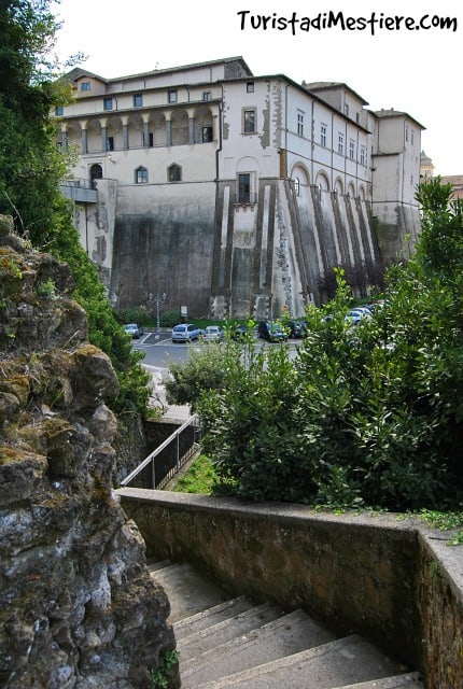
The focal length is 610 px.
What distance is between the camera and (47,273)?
514cm

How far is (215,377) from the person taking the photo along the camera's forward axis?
1416cm

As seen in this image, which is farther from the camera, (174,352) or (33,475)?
(174,352)

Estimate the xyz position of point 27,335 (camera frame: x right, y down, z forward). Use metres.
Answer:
(-1.52, -0.07, 4.57)

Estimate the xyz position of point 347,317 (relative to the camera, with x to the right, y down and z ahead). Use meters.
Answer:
(1.38, -0.33, 7.33)

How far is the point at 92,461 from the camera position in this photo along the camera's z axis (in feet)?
14.7

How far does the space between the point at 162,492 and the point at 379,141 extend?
56667mm

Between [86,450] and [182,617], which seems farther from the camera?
[182,617]

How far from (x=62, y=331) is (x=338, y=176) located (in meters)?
46.9

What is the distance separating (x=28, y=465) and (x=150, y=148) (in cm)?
4182

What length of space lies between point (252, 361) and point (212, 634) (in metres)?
2.91

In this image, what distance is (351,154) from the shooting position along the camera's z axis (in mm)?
50750

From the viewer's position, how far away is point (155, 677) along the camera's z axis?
14.7 feet

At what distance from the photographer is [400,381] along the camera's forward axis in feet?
19.9

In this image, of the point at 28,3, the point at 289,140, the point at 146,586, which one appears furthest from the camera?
the point at 289,140

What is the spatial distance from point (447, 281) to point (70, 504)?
3.97 meters

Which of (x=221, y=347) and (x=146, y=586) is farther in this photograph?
(x=221, y=347)

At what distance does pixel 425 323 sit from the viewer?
21.0ft

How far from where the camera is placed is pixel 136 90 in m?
43.0

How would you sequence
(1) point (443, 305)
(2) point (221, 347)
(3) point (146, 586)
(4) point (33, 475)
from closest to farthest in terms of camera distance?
1. (4) point (33, 475)
2. (3) point (146, 586)
3. (1) point (443, 305)
4. (2) point (221, 347)

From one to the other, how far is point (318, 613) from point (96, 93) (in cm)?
4667

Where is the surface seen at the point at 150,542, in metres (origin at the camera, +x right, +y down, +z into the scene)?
(-0.99, 2.40, 7.45)

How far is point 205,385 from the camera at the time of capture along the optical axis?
14453 millimetres
